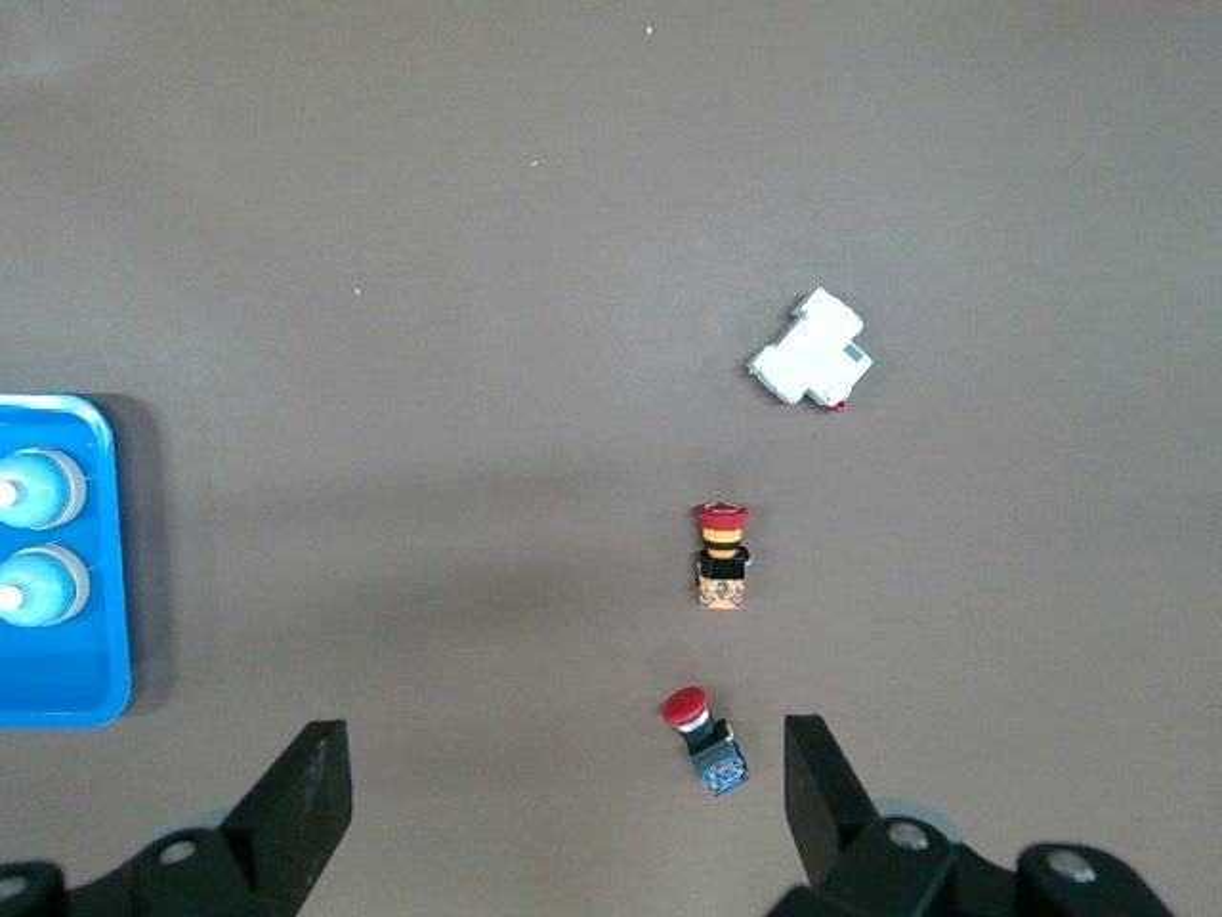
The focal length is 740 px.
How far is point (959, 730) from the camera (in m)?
0.592
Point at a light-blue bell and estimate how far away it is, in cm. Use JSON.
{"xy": [41, 478], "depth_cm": 54.7}
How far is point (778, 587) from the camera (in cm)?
58.4
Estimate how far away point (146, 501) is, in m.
0.589
